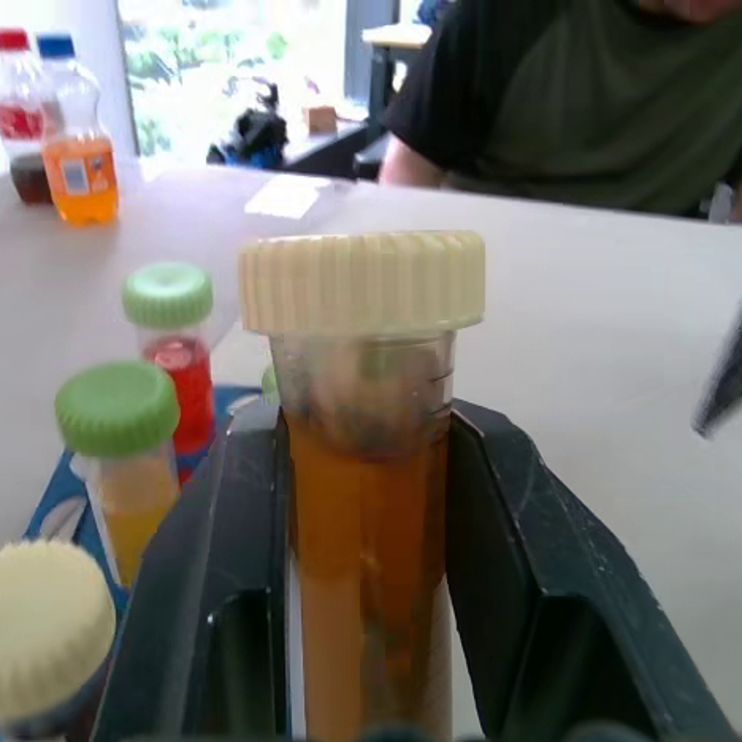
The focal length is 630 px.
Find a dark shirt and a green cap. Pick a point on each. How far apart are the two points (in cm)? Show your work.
Dark shirt: at (611, 103), depth ≈ 81.9 cm
Green cap: at (116, 408), depth ≈ 18.1 cm
Offset across the image ≈ 59.4 cm
Depth offset = 81.9 − 18.1 = 63.8 cm
Total distance = √(offset across the image² + depth offset²) = √(59.4² + 63.8²) = 87.2 cm
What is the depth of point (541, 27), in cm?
78.7
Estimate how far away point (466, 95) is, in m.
0.83
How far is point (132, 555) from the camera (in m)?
0.22
